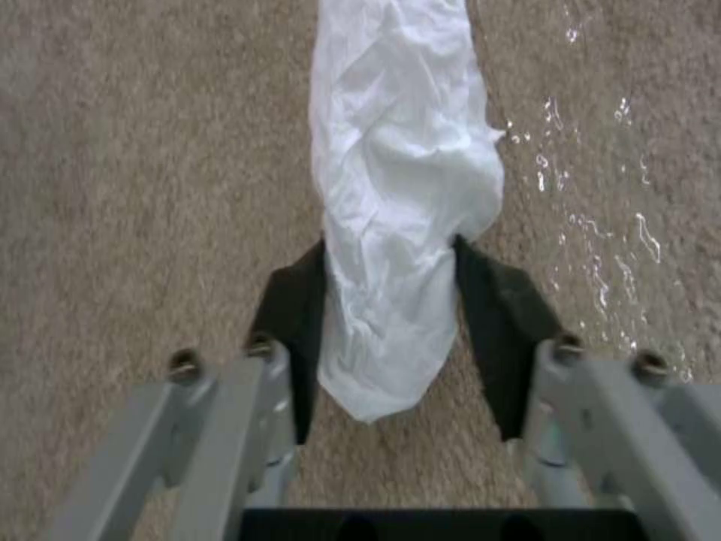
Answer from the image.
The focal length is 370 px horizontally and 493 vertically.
Would the white tissue at (399, 218) be more than 0.05 meters from the camera in this shot? Answer: yep
Let me know the depth of the spot at pixel (208, 22). Answer: 0.151 meters
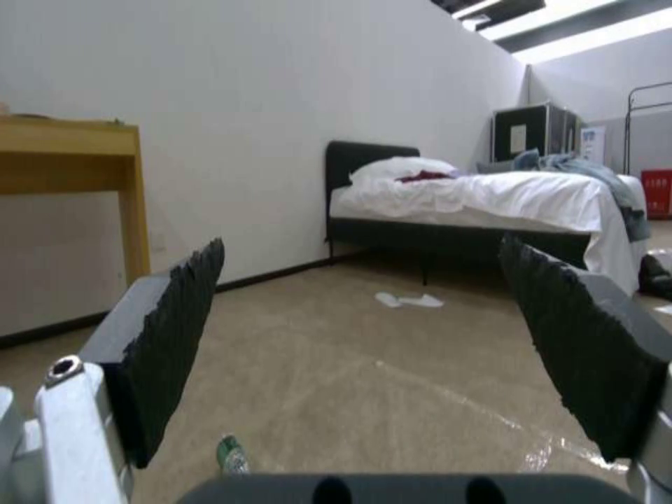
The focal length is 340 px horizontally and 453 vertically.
Would the green-labelled bottle at (230, 455) be more than 2 meters from the camera in this shot? Answer: nope
Let me know the depth of the spot at pixel (376, 380). Answer: 1.279 meters
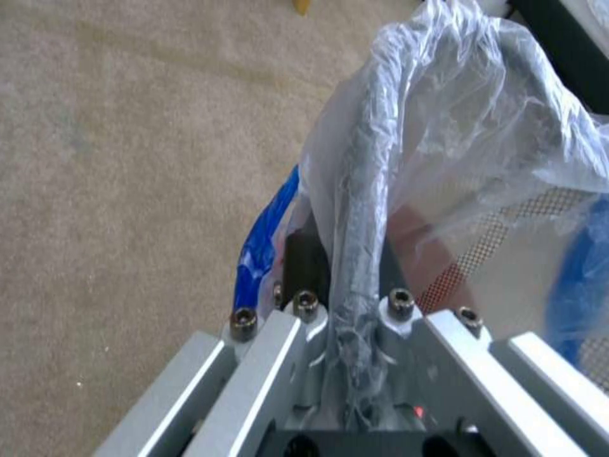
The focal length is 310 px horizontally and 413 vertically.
Would the trash bin at (368, 191) be more than 0.2 meters from the camera in this shot? Answer: nope
Let me know the depth of the spot at pixel (288, 46). Answer: 0.896 meters
